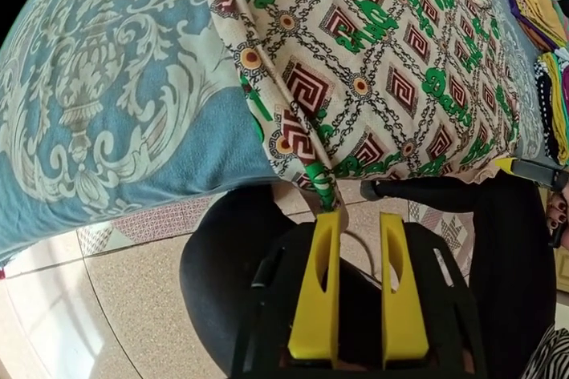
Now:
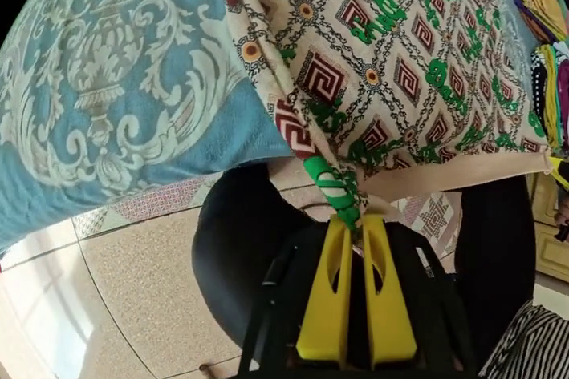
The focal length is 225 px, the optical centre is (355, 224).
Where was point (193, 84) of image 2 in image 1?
[166, 99]
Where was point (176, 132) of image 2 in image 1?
[149, 149]
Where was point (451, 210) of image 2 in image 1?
[464, 231]
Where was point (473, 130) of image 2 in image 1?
[480, 142]
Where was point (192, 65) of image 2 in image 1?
[167, 80]
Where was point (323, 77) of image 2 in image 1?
[304, 87]
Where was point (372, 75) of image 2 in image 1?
[361, 85]
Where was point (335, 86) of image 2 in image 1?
[319, 97]
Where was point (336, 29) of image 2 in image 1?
[320, 38]
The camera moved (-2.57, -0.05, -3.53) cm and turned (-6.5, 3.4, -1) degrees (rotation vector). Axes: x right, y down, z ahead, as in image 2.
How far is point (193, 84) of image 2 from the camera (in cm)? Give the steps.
Match in image 1: (166, 99)
Lens distortion: too large to triangulate
Depth ≈ 15.3 cm
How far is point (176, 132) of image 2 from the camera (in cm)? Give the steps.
Match in image 1: (149, 149)
Lens distortion: too large to triangulate
Depth ≈ 16.1 cm
